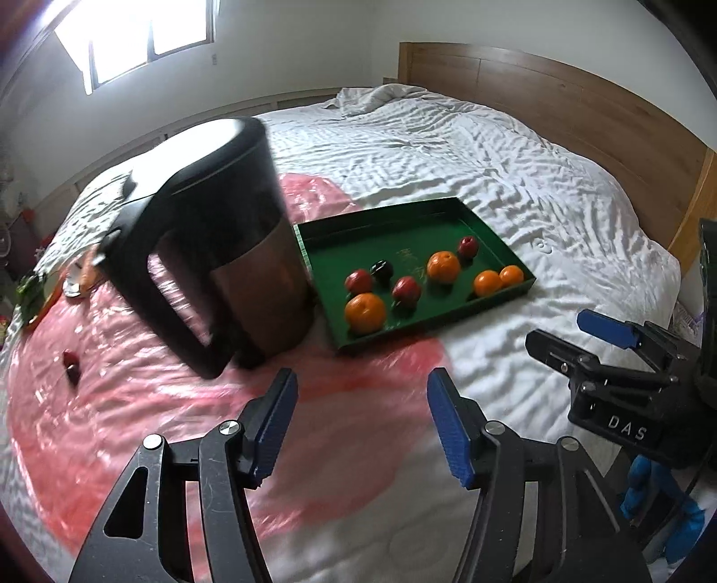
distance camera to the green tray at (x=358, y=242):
16.6 inches
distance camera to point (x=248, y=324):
9.7 inches
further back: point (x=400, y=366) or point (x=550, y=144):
point (x=550, y=144)
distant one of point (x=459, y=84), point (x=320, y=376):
point (x=459, y=84)
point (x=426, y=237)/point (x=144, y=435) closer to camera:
point (x=144, y=435)
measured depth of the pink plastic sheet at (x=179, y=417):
8.6 inches
